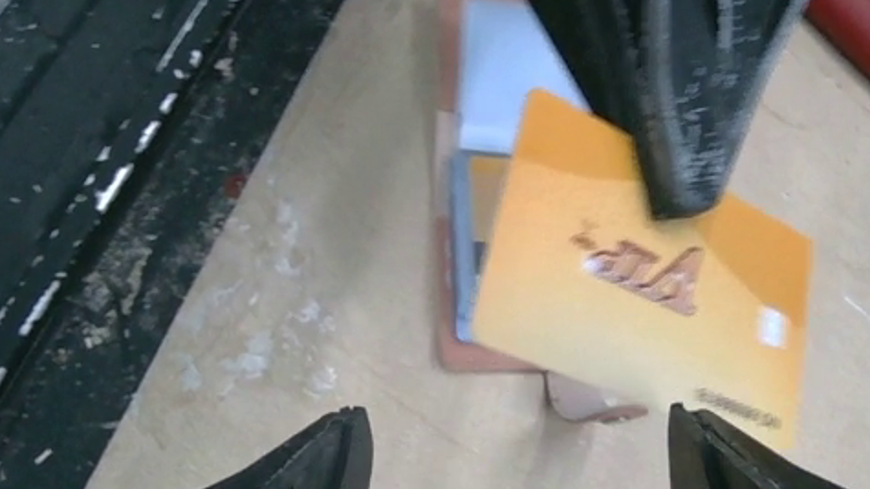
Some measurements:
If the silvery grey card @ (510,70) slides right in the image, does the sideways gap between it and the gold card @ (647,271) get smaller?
Yes.

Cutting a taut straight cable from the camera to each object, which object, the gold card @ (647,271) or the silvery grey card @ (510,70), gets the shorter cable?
The gold card.

